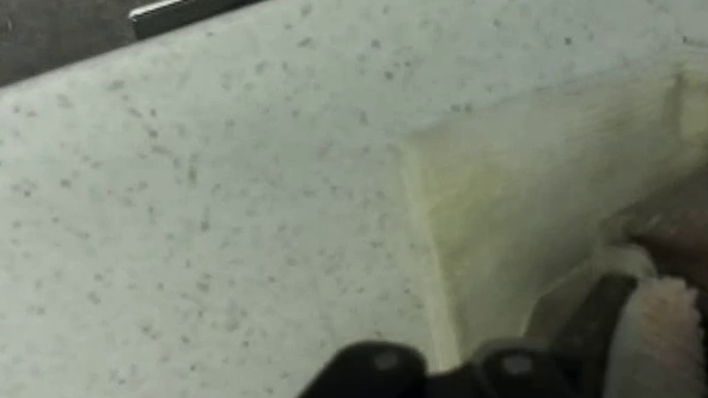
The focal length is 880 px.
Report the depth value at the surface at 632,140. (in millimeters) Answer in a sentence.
The distance between the lens and the surface at 632,140 is 217 mm.
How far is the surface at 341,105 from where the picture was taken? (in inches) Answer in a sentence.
From the viewpoint of this photo, the surface at 341,105 is 8.4 in away.
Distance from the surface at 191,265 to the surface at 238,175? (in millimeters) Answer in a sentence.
A string stretched from the surface at 238,175 to the surface at 191,265 would measure 26 mm.
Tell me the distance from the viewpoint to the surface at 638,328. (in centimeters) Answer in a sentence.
The surface at 638,328 sits 13.8 cm from the camera.
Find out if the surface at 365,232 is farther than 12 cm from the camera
Yes
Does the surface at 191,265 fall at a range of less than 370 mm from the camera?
Yes
